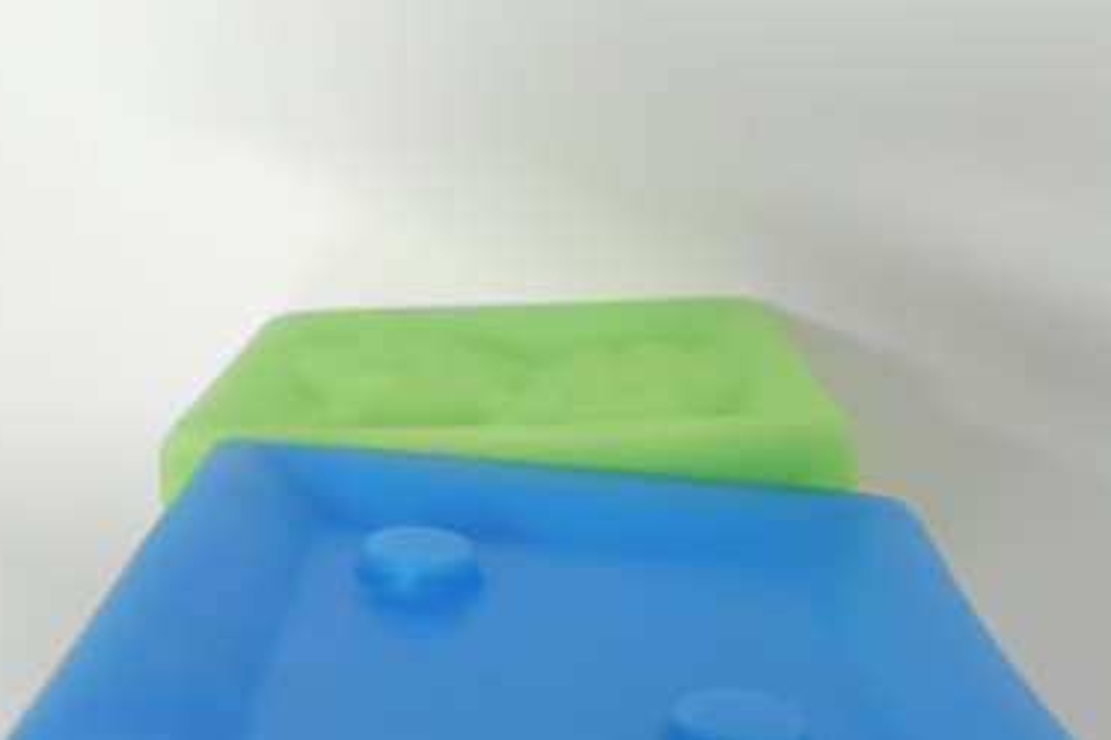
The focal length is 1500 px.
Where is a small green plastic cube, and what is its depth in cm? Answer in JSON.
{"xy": [655, 384], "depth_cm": 13.0}
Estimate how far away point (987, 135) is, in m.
0.16
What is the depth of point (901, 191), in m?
0.16
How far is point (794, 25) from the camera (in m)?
0.15
